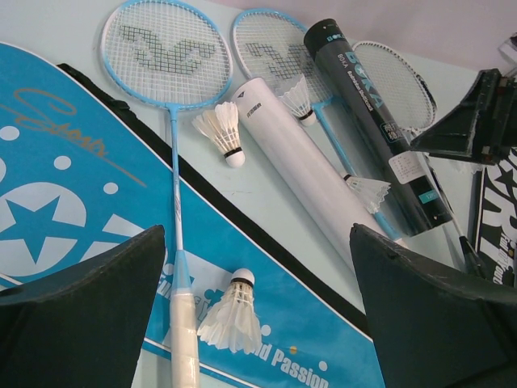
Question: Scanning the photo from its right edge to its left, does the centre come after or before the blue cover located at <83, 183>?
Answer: before

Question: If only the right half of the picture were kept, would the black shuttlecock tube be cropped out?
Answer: no

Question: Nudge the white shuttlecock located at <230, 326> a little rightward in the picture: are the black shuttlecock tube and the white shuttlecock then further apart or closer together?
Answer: closer together

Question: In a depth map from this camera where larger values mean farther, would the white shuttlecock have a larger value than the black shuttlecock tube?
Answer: no

